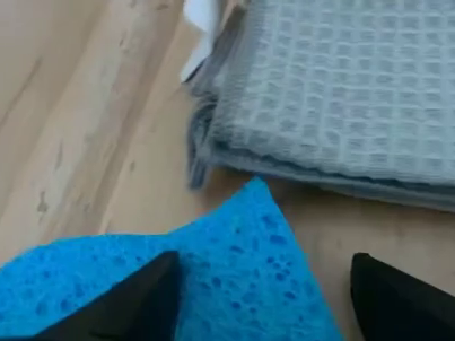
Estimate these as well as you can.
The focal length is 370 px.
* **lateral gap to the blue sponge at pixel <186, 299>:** left: 2.4 cm
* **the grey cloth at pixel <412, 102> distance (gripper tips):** 6.7 cm
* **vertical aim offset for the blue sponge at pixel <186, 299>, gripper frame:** down: 0.6 cm
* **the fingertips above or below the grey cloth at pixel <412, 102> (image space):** below
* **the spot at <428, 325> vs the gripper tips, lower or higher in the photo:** lower
